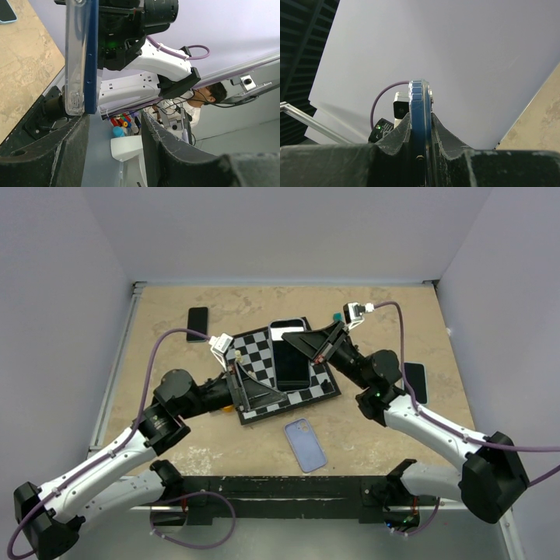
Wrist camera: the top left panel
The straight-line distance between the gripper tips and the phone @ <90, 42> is 7.3 centimetres.
